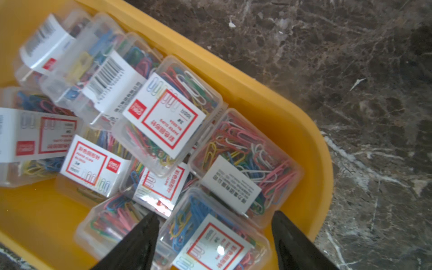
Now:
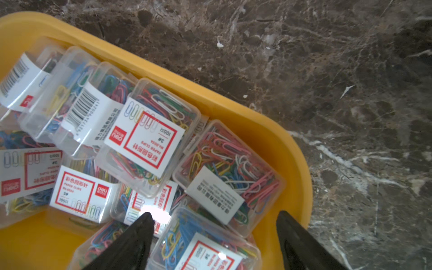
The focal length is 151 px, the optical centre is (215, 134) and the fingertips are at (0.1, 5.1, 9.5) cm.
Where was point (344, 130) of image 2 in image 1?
[350, 123]
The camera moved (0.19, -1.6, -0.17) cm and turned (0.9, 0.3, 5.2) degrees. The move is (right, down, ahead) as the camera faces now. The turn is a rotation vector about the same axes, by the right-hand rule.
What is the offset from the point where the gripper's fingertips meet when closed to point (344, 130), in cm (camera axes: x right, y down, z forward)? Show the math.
In image 1: (350, 123)
Lens distortion: small
Without the rotation = (350, 123) rotated by (-0.9, -0.3, -5.2) degrees = (347, 113)
Disparity in y = 113 - 130 = -17 px
Pixels from centre = 113 - 134 = -21 px
Depth = (focal length * move down - pixels from centre * move ahead) / disparity = (151 * (-1.6) - (-21) * (-0.17)) / (-17) = (-241.6 - 3.57) / (-17) = -245.17 / (-17) = 14.4 cm
Right of the camera = (x - centre x) * depth / focal length = (344 - 215) * 14.4 / 151 = 12.3 cm
Down from the camera = (y - centre y) * depth / focal length = (130 - 134) * 14.4 / 151 = -0.4 cm
Offset = (right, down, depth) - fingertips = (12.3, -0.4, 14.4) - (0.1, 5.1, 9.5) = (12.2, -5.5, 4.9) cm
Between the fingers? no
